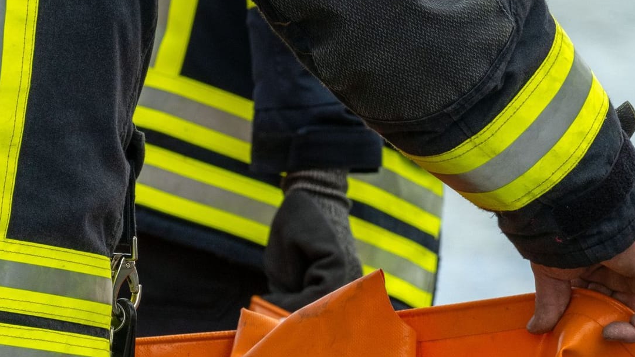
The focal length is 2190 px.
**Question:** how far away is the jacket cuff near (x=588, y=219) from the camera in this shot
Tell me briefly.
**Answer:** Close to 2.43 m.

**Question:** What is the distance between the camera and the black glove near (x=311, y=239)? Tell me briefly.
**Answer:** Around 2.84 m.

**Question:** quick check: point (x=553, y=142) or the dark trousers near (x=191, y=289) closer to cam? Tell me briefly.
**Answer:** The nearer one is point (x=553, y=142).

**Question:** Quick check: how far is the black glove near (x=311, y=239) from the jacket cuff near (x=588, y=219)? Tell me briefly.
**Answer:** 0.54 m

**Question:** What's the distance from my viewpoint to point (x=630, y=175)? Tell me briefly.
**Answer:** The camera is 2.45 m from point (x=630, y=175).

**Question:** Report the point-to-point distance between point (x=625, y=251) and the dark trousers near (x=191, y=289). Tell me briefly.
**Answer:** Roughly 0.74 m in a straight line.

